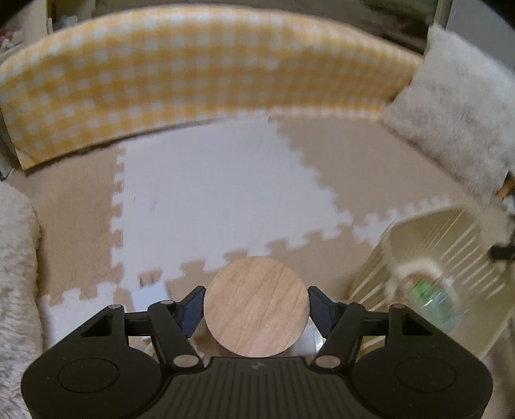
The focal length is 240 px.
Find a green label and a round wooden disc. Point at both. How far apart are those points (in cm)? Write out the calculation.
Green label: pixel (431, 300), depth ≈ 22.0 cm
Round wooden disc: pixel (257, 306), depth ≈ 13.0 cm
Offset in the image plane ≈ 20.9 cm
Depth offset = 22.0 − 13.0 = 9.0 cm
Straight-line distance = √(offset in the image plane² + depth offset²) = √(20.9² + 9.0²) = 22.8 cm
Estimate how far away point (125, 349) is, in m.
0.06
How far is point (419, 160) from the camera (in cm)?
44.4
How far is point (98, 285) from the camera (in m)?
0.21
